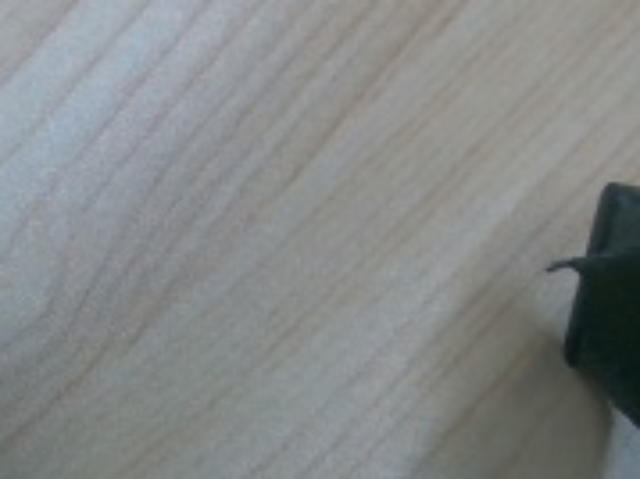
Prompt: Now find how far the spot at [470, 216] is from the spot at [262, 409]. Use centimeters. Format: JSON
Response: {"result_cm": 3.9}

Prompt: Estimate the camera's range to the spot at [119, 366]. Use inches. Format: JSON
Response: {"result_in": 3.7}

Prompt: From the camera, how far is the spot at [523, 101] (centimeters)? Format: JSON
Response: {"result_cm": 12.1}

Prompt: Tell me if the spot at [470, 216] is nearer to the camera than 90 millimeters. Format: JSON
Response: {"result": false}

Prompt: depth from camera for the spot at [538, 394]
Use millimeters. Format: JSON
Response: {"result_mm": 105}

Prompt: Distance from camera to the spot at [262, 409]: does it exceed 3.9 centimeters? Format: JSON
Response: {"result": true}

